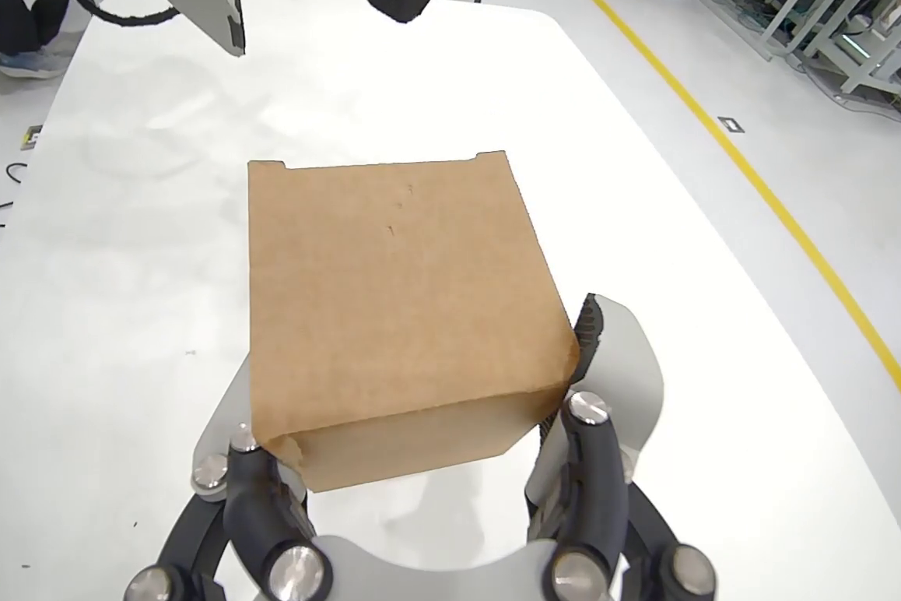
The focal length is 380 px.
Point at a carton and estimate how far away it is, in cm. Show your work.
Position in the image: (391, 278)
Endpoints: (250, 327), (566, 315)
Span in pixels = √((566 − 250)² + (327 − 315)²) = 316 px
Physical span ≈ 7.8 cm
Depth = focal length × physical span ÷ span in pixels = 380 × 7.8 ÷ 316 = 9.4 cm
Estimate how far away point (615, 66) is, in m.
1.878
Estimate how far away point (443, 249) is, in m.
0.102
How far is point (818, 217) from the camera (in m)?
1.574
